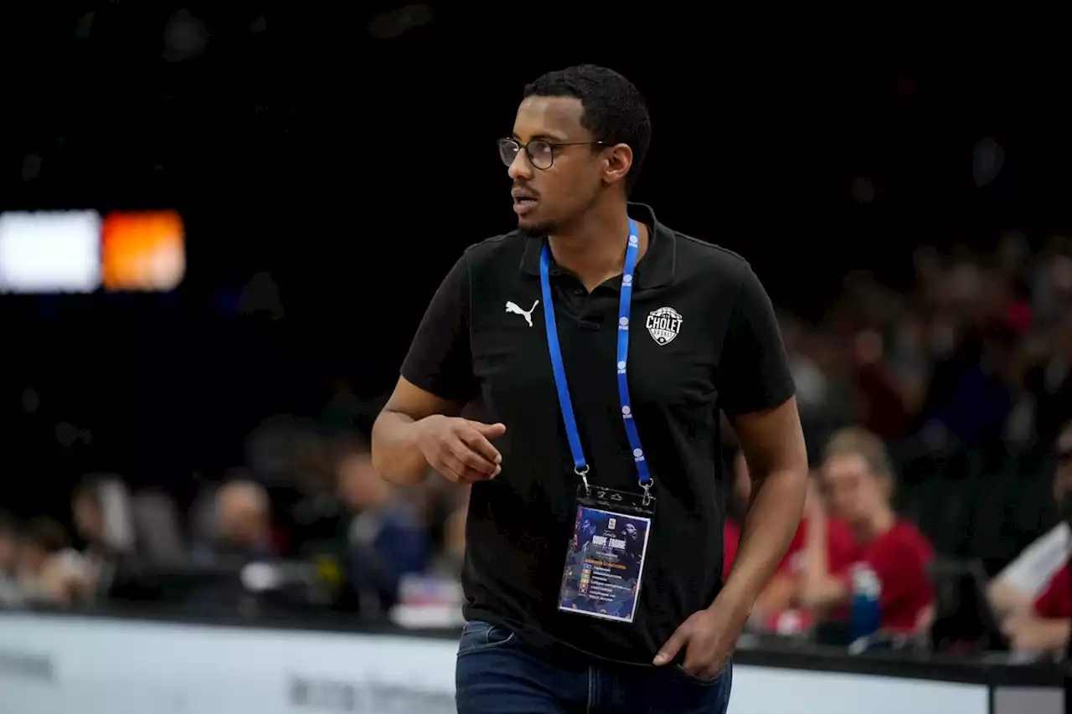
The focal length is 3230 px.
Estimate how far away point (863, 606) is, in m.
10.430
